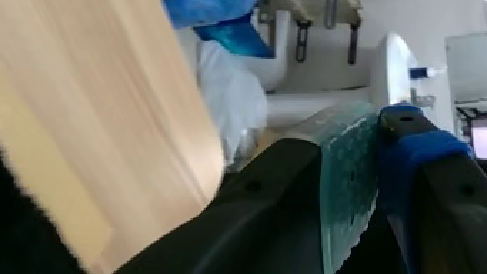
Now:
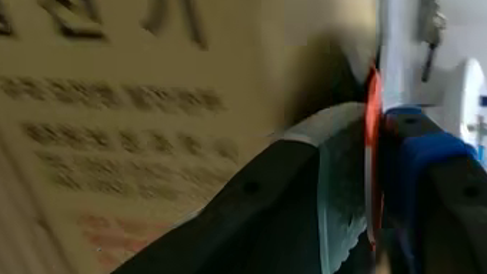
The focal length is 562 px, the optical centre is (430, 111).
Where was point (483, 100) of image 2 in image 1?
[413, 73]
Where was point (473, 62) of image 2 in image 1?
[394, 37]
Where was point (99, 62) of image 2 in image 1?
out of view
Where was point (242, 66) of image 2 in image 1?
out of view
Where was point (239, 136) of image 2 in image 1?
out of view
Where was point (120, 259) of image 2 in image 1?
out of view
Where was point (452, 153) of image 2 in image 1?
on the gripper
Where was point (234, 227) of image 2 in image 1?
on the gripper
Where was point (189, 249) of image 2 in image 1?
on the gripper
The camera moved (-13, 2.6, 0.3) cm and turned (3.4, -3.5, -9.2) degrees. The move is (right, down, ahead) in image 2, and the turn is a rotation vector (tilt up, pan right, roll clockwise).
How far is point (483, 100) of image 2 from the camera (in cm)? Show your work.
Match in image 1: (413, 73)
Lens distortion: small
Without the rotation = (413, 73) rotated by (-3.4, 3.5, 9.2) degrees = (451, 107)
Shift in x = 451 - 483 = -32 px
Pixels from centre = 451 - 430 = 21 px
Depth = (focal length * move right - pixels from centre * move ahead) / shift = (562 * (-13) - 21 * 0.3) / (-32) = (-7306 - 6.3) / (-32) = -7312.3 / (-32) = 228.5 cm
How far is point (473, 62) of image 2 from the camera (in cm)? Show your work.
Match in image 1: (394, 37)
Lens distortion: small
Without the rotation = (394, 37) rotated by (-3.4, 3.5, 9.2) degrees = (438, 69)
Shift in x = 438 - 473 = -35 px
Pixels from centre = 438 - 430 = 8 px
Depth = (focal length * move right - pixels from centre * move ahead) / shift = (562 * (-13) - 8 * 0.3) / (-35) = (-7306 - 2.4) / (-35) = -7308.4 / (-35) = 208.8 cm
